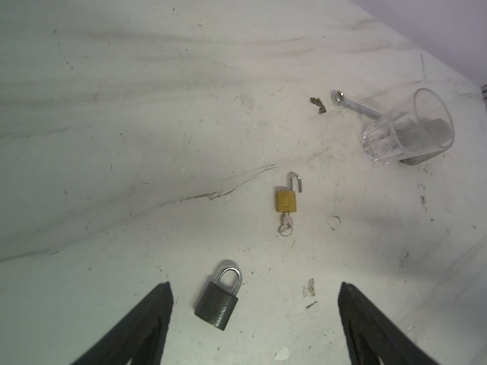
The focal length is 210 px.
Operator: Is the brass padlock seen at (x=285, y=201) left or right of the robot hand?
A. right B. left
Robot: A. right
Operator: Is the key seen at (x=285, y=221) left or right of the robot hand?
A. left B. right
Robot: B. right
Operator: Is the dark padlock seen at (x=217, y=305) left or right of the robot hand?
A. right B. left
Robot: B. left
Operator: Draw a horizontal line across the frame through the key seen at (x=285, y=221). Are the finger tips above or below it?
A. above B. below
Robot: B. below
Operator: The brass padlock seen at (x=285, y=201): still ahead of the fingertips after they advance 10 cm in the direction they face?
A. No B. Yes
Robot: B. Yes
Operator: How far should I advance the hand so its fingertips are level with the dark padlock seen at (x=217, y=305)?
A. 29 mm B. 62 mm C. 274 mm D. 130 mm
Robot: B. 62 mm
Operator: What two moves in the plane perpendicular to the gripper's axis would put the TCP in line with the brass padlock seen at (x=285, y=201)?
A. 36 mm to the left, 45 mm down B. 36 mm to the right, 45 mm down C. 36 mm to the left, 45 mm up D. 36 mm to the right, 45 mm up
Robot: B. 36 mm to the right, 45 mm down
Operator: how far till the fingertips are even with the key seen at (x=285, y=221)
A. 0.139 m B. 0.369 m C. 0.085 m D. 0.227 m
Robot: A. 0.139 m
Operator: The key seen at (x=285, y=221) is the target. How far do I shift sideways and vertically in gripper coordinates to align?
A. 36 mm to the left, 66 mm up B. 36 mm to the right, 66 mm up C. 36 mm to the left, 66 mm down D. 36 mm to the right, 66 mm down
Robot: D. 36 mm to the right, 66 mm down
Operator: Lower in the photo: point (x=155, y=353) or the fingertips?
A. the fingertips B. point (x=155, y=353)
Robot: B. point (x=155, y=353)
